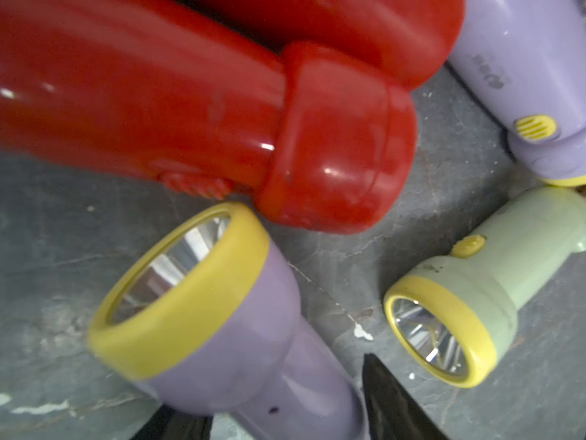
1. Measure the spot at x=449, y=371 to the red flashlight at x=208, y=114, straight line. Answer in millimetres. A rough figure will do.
around 127 mm
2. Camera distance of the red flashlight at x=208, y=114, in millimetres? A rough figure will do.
around 48 mm
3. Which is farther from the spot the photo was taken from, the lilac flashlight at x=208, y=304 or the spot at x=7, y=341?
the spot at x=7, y=341
